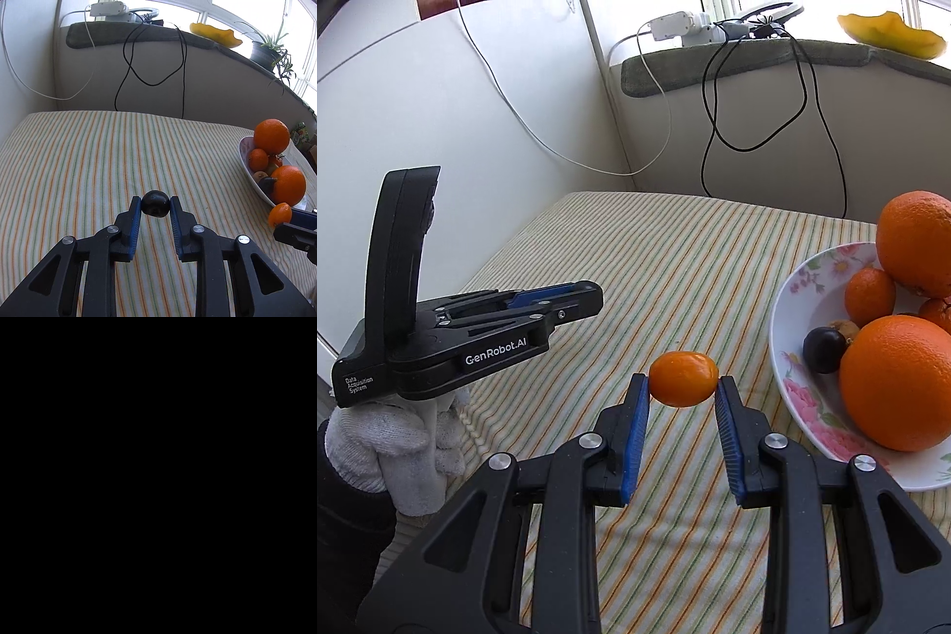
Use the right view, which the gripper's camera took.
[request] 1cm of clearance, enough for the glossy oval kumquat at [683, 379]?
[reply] no
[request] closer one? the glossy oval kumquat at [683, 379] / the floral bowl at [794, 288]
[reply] Of the glossy oval kumquat at [683, 379] and the floral bowl at [794, 288], nearest the camera position is the glossy oval kumquat.
